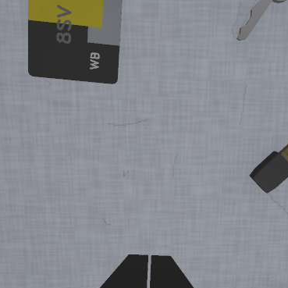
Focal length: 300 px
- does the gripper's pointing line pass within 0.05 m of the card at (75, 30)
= no
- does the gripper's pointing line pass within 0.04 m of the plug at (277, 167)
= no
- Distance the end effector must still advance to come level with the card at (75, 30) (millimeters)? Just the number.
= 92
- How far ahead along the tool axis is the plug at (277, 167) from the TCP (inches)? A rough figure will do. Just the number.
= 3
